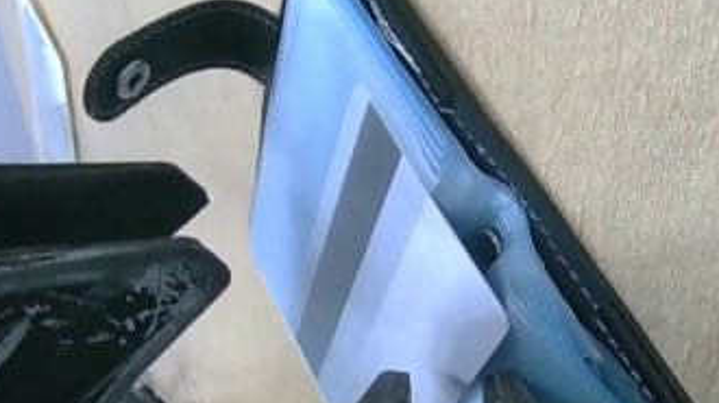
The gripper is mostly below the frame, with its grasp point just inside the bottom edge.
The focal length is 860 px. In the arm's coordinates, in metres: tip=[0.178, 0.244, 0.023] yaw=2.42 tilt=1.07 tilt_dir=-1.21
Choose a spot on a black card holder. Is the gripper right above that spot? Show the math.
Black card holder: pixel (214, 35)
Spot straight below the gripper: (470, 382)
Gap right in the picture: about -0.080 m
Gap up in the picture: about 0.050 m
Picture right, in the arm's axes = (cos(yaw), sin(yaw)) = (cos(2.42), sin(2.42)) = (-0.751, 0.661)
Picture up, in the arm's axes = (-sin(yaw), cos(yaw)) = (-0.661, -0.751)
Move = gap right * picture right + gap up * picture up = -0.080 * (-0.751, 0.661) + 0.050 * (-0.661, -0.751) = (0.027, -0.090) m
Target = tip + move = (0.178, 0.244) + (0.027, -0.090) = (0.205, 0.154) m
Length of the move = sqrt(0.027^2 + (-0.090)^2) = 0.094 m
Lined up (within 0.02 m)? 0.094 >= 0.02, so no
